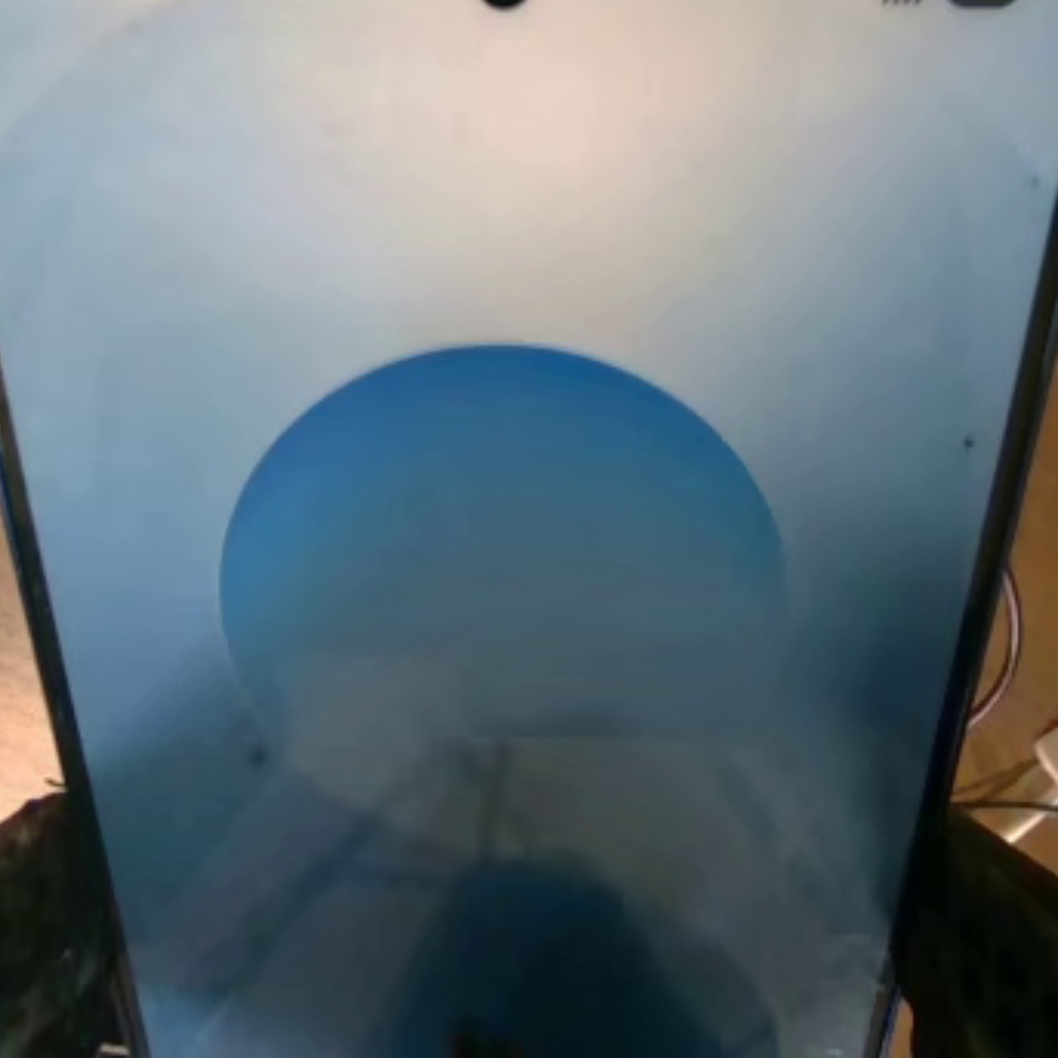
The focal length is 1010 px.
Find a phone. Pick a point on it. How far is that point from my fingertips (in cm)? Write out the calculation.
Where the fingertips would meet: at (516, 859), depth ≈ 9.5 cm
Phone: at (513, 260), depth ≈ 6.8 cm
Forward = object depth - fingertip depth = 6.8 - 9.5 = -2.7 cm
Right of the fingertips ≈ 0.0 cm
Down from the fingertips ≈ -5.0 cm
Straight-line distance = sqrt(forward^2 + right^2 + down^2) = sqrt((-2.7)^2 + 0.0^2 + (-5.0)^2) = 5.7 cm
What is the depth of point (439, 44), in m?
0.063
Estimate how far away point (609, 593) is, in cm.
7.7
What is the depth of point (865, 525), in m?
0.074
